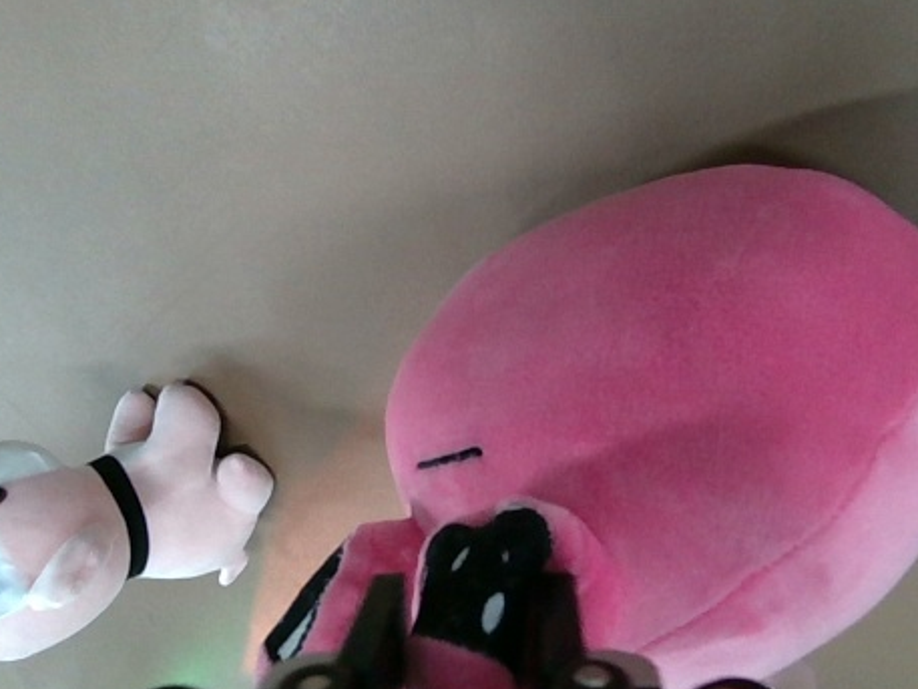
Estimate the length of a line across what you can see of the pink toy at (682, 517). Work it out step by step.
Physical span ≈ 12.9 cm
Edge pixels: (439, 310), (826, 640)
Apparent span = √((826 − 439)² + (640 − 310)²) = 509 px
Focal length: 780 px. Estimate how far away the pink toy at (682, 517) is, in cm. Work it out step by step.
Distance from the camera = focal length × physical span / apparent span = 780 × 12.9 / 509 = 19.8 cm
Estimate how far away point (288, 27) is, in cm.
30.9
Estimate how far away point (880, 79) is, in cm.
23.3
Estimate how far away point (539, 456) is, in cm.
18.8
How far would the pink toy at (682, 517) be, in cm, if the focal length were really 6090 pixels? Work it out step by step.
Distance from the camera = focal length × physical span / apparent span = 6090 × 12.9 / 509 = 154.3 cm
